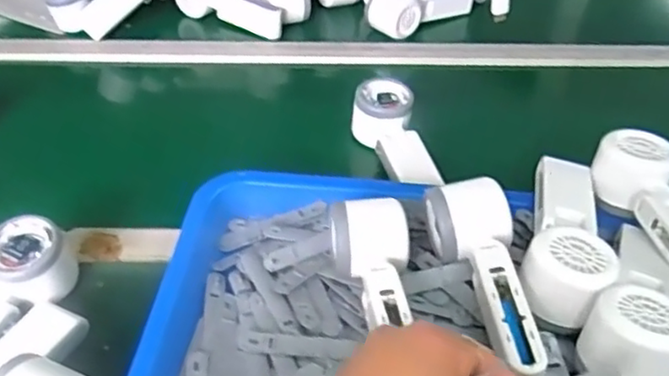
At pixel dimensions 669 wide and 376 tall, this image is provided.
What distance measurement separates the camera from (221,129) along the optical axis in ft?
3.571

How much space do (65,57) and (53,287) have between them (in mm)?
455

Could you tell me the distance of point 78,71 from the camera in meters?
0.913

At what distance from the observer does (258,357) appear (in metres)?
0.458

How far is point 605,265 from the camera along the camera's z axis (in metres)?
0.443

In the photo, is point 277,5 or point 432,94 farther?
point 432,94

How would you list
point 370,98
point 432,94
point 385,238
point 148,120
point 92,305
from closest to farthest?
point 385,238
point 92,305
point 370,98
point 148,120
point 432,94

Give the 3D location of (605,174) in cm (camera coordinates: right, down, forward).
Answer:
(21.9, -1.1, 54.0)

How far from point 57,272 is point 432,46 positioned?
568 mm

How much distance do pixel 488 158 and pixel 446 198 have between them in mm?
944

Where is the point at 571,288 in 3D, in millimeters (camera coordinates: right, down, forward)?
(156, 66, 439)

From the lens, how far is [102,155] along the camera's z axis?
1.010 meters

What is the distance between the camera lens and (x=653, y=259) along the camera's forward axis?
1.599 feet

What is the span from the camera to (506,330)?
41.0 centimetres

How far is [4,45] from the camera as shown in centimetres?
82.3

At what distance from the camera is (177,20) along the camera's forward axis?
0.965m

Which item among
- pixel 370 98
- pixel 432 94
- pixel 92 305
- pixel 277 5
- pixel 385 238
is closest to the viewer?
pixel 385 238

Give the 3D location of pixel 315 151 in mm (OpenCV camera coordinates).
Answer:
(-34, -64, 1137)

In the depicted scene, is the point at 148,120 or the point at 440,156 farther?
the point at 440,156

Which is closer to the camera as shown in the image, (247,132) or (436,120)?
(247,132)

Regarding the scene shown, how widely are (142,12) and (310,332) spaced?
621 millimetres

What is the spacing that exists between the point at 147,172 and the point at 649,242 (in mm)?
789

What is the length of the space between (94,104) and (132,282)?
0.500m
